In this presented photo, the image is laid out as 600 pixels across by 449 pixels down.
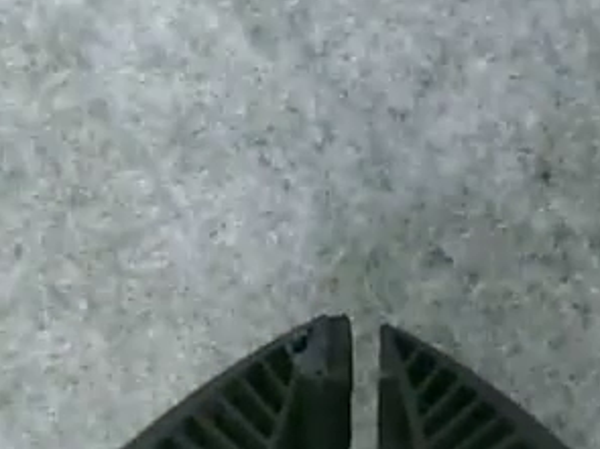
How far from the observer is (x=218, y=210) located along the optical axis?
140 millimetres

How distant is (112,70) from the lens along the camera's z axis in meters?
0.143

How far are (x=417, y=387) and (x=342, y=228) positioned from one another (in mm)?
30

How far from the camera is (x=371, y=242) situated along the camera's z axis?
5.41 inches

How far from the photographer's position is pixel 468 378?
4.46 inches

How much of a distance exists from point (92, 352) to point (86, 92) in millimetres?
39

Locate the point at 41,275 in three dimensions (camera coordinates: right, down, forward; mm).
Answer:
(-38, 7, 143)

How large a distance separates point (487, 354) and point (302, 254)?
0.031m

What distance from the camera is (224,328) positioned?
13.9 centimetres

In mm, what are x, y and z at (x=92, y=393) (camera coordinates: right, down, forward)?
(-30, 25, 141)

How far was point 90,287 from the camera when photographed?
0.465 feet

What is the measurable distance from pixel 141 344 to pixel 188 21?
4.9 centimetres

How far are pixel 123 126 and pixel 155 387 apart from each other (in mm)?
39

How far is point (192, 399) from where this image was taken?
112 millimetres

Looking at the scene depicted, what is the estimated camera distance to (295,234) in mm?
139

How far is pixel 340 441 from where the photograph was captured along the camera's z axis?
0.120 m

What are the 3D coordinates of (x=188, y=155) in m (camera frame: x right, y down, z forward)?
(-0.017, -0.010, 0.141)

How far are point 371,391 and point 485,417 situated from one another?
1.11 inches
